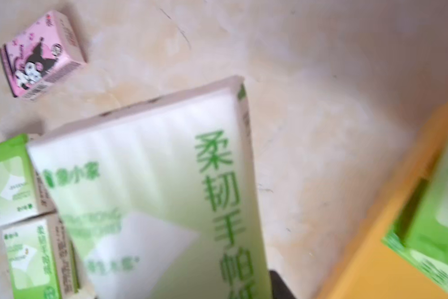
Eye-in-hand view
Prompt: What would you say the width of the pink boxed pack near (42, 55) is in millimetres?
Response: 79 millimetres

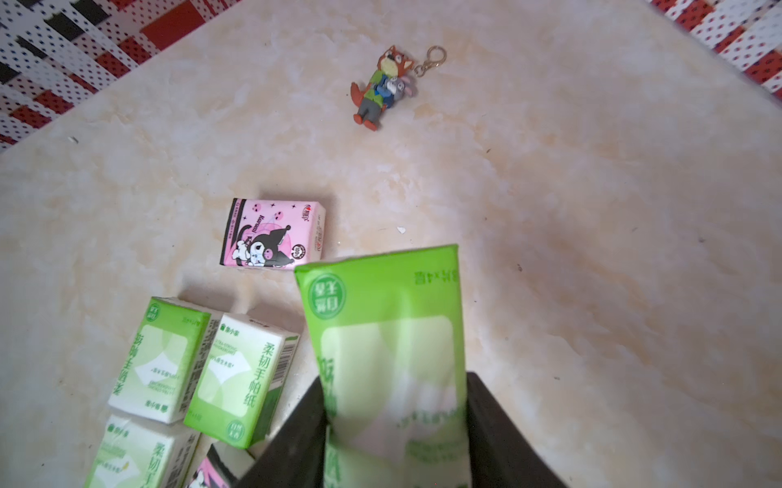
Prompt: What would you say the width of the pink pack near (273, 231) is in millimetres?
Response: 51 millimetres

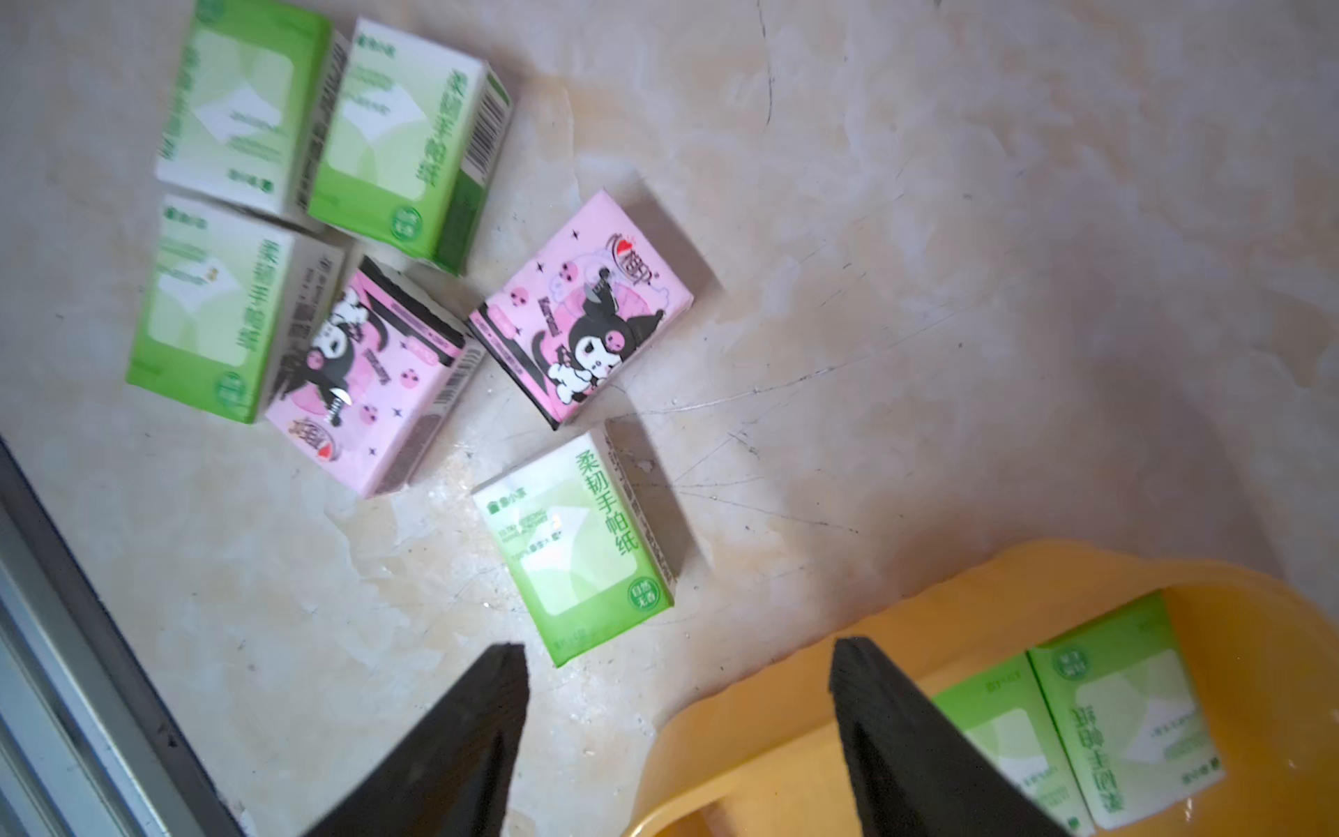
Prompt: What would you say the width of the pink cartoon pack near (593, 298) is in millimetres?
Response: 72 millimetres

